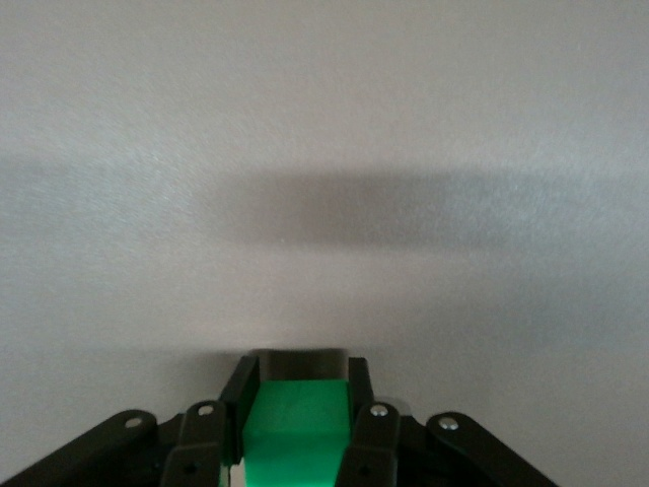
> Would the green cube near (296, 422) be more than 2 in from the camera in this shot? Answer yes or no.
Yes
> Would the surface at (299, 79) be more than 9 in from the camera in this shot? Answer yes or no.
No
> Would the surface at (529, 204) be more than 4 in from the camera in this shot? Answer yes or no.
Yes
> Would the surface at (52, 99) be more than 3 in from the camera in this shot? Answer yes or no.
Yes
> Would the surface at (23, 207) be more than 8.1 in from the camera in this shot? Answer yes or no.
No
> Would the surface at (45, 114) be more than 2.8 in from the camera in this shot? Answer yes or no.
Yes
